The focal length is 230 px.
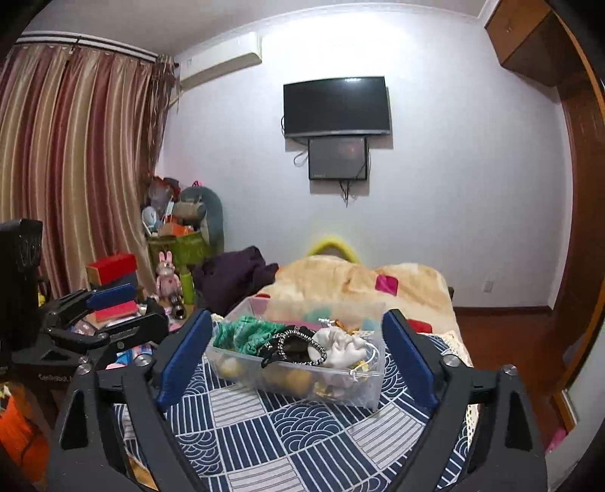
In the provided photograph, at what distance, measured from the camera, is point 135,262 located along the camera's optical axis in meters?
1.078

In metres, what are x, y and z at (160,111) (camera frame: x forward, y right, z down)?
(1.712, -1.326, -1.372)

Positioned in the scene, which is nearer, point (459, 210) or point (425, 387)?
point (425, 387)

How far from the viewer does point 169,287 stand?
42.76 inches

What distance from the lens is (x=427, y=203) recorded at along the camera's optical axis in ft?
4.556

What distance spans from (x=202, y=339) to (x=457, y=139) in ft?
5.851

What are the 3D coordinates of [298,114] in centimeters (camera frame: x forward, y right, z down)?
(144.4, 1.8, -96.1)

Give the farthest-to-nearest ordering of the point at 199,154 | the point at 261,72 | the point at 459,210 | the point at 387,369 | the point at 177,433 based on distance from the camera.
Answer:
the point at 199,154 → the point at 261,72 → the point at 459,210 → the point at 387,369 → the point at 177,433

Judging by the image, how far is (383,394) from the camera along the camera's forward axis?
0.846 ft

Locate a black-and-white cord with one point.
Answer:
[293,346]

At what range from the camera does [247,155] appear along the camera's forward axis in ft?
5.614

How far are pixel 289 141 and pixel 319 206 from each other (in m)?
0.533

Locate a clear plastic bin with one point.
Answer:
(369,394)

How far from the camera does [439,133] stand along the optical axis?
1.225 m

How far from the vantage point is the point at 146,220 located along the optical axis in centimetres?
172.8

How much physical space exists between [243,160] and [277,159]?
29.2 cm

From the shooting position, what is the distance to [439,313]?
651 millimetres

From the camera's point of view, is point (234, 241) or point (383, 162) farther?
point (234, 241)

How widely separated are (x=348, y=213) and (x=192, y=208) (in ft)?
4.011

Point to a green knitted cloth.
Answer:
(242, 333)
